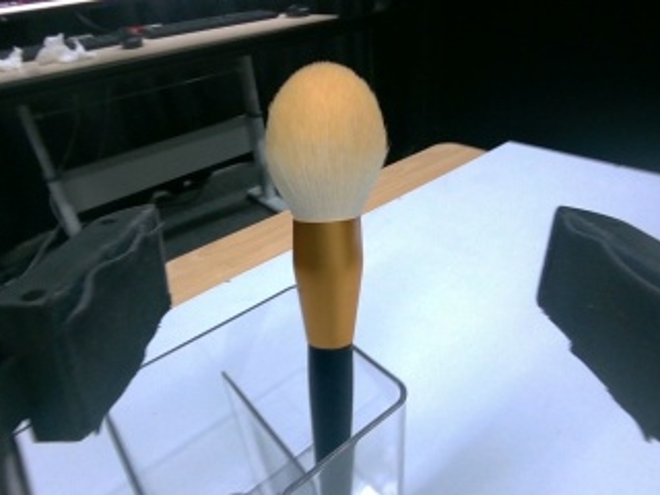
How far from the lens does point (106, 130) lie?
1.519m

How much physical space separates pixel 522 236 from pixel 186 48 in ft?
3.039

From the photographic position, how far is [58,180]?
1.381 meters

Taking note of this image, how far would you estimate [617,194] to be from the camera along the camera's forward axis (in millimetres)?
433

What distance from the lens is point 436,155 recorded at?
0.601 metres

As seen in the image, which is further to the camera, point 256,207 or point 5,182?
point 256,207

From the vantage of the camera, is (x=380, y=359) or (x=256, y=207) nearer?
(x=380, y=359)

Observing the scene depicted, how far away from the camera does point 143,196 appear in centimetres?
201.9

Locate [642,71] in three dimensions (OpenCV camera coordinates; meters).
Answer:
(0.563, -0.318, 0.808)

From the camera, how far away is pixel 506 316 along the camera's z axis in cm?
30.5

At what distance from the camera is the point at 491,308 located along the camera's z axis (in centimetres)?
31.3

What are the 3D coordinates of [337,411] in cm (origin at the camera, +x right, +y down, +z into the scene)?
(0.2, 5.8, 15.8)

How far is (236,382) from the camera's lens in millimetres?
181

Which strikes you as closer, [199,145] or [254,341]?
[254,341]

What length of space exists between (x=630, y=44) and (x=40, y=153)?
149.1cm

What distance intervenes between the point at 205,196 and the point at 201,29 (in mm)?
873

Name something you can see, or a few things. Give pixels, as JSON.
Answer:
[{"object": "makeup brush", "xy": [324, 248]}, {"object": "clear acrylic holder", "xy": [378, 436]}]

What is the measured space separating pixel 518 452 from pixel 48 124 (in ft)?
5.299
